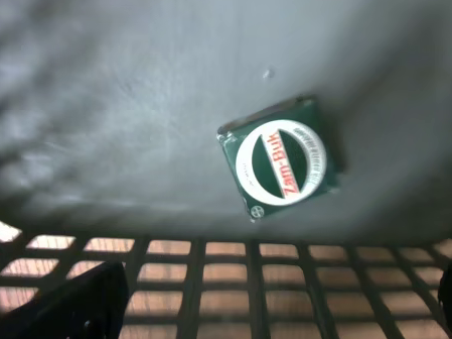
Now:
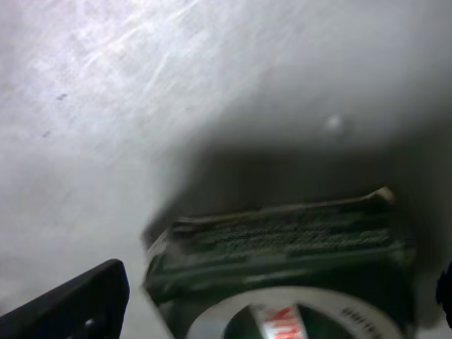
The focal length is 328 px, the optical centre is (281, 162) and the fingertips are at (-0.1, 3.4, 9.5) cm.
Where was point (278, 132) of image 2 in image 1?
[247, 82]
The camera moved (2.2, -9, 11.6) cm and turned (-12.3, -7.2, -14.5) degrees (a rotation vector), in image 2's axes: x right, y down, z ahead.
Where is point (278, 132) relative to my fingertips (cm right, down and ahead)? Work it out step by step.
Match in image 1: (247, 82)
Lens distortion: small
Without the rotation = (247, 82) rotated by (12.3, 7.2, 14.5) degrees = (319, 2)
Shift in y = 2 - 132 = -130 px
Pixels from centre = 2 - 162 = -160 px
Depth = (focal length · move down - pixels from centre · move ahead) / shift = (328 · (-9) - (-160) · 11.6) / (-130) = (-2952 - (-1856)) / (-130) = -1096 / (-130) = 8.4 cm
Right of the camera = (x - centre x) · depth / focal length = (278 - 281) · 8.4 / 328 = -0.1 cm
Down from the camera = (y - centre y) · depth / focal length = (132 - 162) · 8.4 / 328 = -0.8 cm
Offset = (right, down, depth) - fingertips = (-0.1, -0.8, 8.4) - (-0.1, 3.4, 9.5) = (0.0, -4.2, -1.1) cm
If I closed now, would that point be between the fingertips? no
